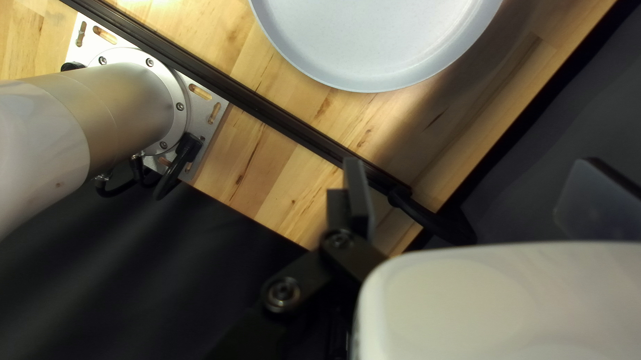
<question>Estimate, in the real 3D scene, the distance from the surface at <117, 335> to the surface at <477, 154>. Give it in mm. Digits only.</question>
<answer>438</answer>
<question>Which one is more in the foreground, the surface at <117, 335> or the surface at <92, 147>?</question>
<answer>surface at <92, 147></answer>
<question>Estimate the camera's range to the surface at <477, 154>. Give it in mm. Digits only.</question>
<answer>405</answer>
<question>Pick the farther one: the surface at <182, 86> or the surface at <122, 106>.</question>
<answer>surface at <182, 86></answer>
